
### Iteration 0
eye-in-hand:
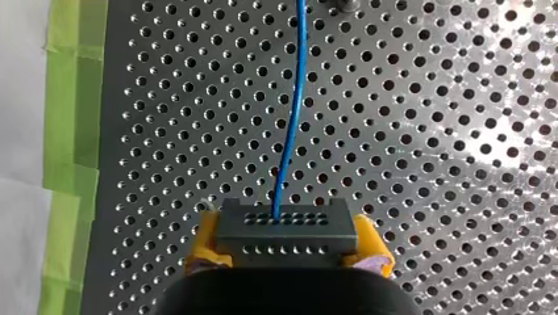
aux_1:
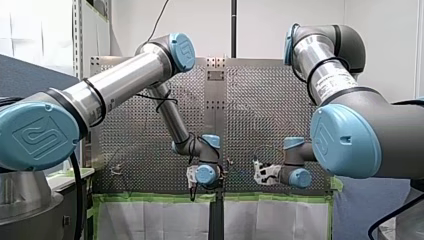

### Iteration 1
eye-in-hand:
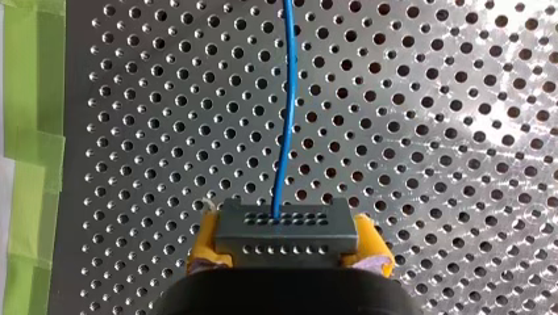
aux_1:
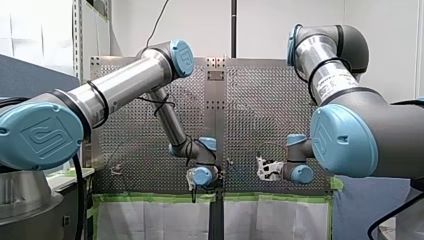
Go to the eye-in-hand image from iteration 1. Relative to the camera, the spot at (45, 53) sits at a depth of 30.8 cm.
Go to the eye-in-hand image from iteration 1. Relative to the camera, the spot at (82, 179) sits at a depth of 32.0 cm.
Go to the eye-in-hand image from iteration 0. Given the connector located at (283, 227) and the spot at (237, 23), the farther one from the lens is the spot at (237, 23).
